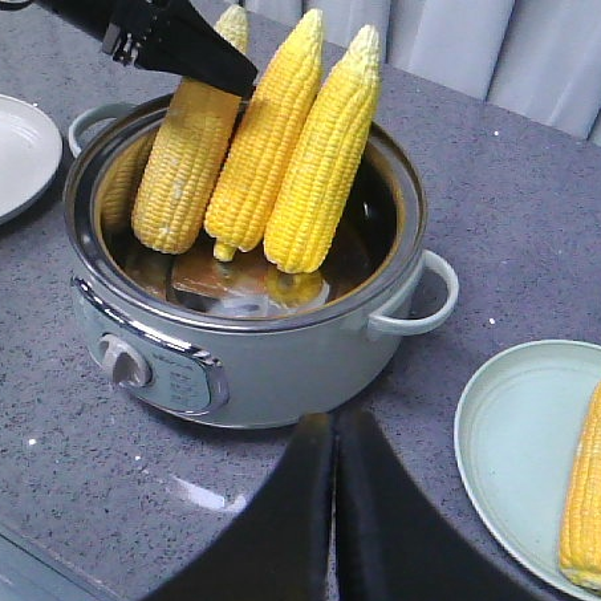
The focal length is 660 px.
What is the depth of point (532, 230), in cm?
64.0
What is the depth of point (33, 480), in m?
0.437
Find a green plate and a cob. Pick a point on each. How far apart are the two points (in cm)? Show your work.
Green plate: pixel (523, 403), depth ≈ 50.0 cm
Cob: pixel (243, 198), depth ≈ 47.1 cm
Offset in the image plane ≈ 25.7 cm
Depth offset = 50.0 - 47.1 = 2.9 cm
Distance = sqrt(offset in the image plane^2 + depth offset^2) = sqrt(25.7^2 + 2.9^2) = 25.9 cm
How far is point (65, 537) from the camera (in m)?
0.416
